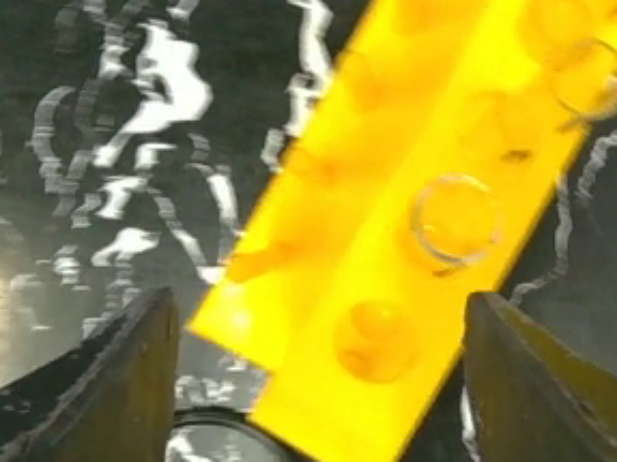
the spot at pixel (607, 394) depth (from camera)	3.7 inches
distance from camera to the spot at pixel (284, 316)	11.8 inches
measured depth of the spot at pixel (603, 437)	3.2 inches
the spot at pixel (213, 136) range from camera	12.5 inches
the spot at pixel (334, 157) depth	11.8 inches
